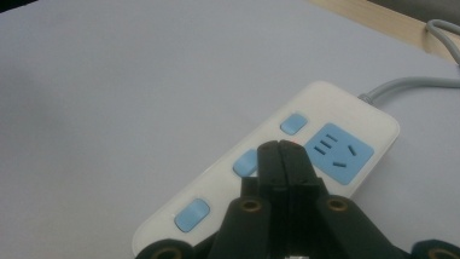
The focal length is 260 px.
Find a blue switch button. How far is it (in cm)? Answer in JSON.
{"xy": [192, 214], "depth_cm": 13.5}
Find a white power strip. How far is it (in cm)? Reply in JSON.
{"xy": [345, 132], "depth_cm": 16.6}
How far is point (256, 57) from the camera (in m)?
0.257
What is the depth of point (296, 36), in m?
0.277
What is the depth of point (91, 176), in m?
0.182
